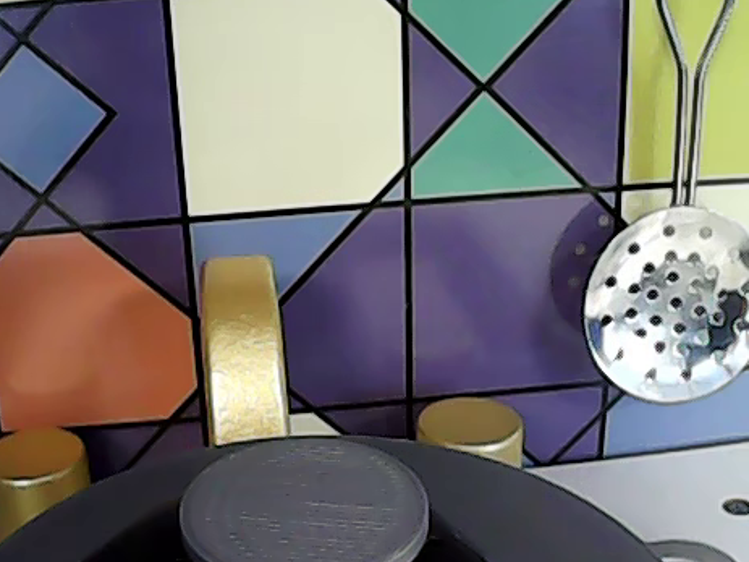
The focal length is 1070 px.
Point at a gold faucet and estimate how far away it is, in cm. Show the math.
Position in the image: (245, 349)
Edge pixels: (202, 353), (283, 346)
Size in the image = √((283 − 202)² + (353 − 346)²) = 81 px
Real size ≈ 1.8 cm
Distance from the camera = focal length × real size / size in the image = 1070 × 1.8 / 81 = 23.8 cm
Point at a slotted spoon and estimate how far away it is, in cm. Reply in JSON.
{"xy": [668, 302], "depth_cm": 29.7}
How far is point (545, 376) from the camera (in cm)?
32.0
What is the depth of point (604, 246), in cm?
30.0
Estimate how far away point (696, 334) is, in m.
0.299
